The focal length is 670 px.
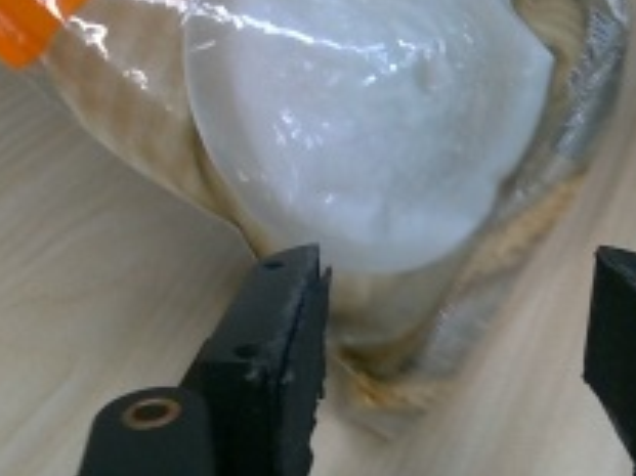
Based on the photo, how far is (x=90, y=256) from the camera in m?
0.180

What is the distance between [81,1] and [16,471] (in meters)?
0.095

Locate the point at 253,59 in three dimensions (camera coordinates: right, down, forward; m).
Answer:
(-0.012, -0.034, 0.129)

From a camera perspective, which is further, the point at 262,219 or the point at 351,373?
the point at 351,373

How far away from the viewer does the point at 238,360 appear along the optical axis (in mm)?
71

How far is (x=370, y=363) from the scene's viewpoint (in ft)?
0.477

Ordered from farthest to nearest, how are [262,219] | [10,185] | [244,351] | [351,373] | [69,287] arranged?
[10,185] > [69,287] > [351,373] > [262,219] > [244,351]

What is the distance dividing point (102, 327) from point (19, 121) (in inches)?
3.13

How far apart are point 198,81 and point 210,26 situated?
0.43 inches

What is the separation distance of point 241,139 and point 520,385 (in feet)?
0.300

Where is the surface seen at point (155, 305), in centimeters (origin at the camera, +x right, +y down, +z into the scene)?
(-4.0, 1.7, 17.2)

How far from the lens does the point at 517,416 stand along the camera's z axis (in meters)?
0.155

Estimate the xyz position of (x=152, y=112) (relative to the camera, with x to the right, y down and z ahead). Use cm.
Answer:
(-3.0, -2.3, 12.7)

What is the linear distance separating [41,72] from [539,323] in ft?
0.423

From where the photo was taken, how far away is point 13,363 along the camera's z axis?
0.160m

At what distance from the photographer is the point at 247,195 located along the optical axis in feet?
0.421

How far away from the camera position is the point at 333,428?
15.2 cm

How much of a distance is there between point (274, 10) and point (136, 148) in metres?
0.037

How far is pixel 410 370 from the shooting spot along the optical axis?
14.8 cm

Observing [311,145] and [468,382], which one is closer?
[311,145]

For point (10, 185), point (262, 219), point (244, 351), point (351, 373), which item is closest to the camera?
point (244, 351)

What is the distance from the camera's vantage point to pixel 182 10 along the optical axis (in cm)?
12.8

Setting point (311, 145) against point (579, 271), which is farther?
point (579, 271)
